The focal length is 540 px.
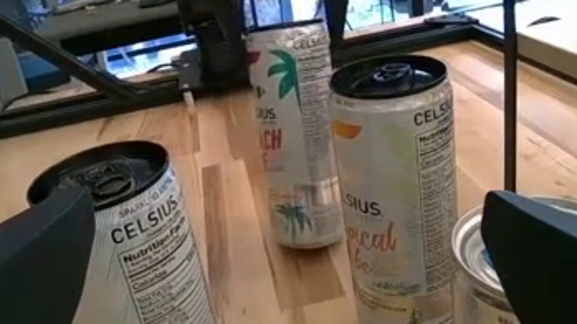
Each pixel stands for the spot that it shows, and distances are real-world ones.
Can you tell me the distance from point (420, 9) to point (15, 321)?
3043 mm

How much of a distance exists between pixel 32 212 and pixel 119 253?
102mm

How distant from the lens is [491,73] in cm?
65.9

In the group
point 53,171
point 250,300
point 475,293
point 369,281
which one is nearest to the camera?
point 475,293

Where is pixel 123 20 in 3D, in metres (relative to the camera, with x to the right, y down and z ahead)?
(-0.349, -0.298, 1.090)

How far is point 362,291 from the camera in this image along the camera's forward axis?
293 millimetres

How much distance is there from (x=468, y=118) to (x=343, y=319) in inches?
12.00

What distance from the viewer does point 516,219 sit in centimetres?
10.1

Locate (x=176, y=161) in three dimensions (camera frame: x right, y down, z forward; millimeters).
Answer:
(-121, -1, 573)

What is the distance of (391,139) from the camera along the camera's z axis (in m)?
0.236

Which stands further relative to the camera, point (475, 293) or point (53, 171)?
point (53, 171)

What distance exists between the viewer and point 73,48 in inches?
43.43

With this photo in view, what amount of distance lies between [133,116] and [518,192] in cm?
50.2

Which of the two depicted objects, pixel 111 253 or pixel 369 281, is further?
pixel 369 281

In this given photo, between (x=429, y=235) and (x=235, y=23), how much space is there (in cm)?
19.2

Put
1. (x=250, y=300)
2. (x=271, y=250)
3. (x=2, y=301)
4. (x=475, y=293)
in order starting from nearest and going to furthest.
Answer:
1. (x=2, y=301)
2. (x=475, y=293)
3. (x=250, y=300)
4. (x=271, y=250)

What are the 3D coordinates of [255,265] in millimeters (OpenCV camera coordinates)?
(-25, 74, 396)

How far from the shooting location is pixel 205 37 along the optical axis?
0.706 meters

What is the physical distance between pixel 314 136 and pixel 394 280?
0.102 metres

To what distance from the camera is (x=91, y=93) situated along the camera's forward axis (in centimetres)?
78.3

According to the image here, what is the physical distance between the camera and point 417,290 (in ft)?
0.897

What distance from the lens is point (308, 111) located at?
1.066ft

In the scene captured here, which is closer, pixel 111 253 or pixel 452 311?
pixel 111 253
